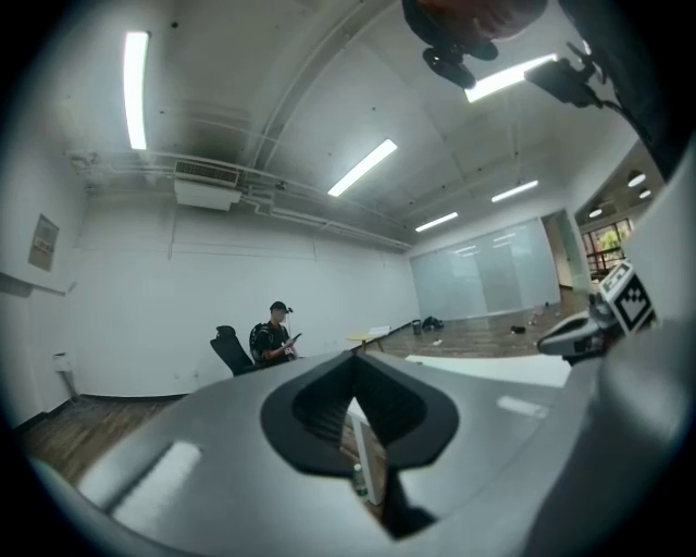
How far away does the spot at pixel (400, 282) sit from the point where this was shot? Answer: 4.94 m
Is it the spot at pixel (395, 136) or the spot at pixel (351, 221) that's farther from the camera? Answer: The spot at pixel (351, 221)
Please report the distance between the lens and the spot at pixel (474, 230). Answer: 3.85 m
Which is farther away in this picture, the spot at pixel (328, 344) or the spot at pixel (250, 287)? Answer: The spot at pixel (328, 344)
